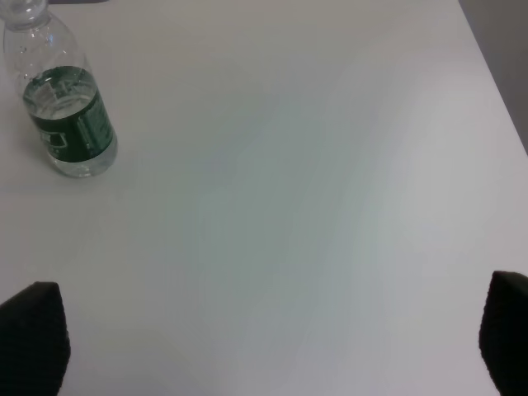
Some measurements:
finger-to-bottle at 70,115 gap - 303mm
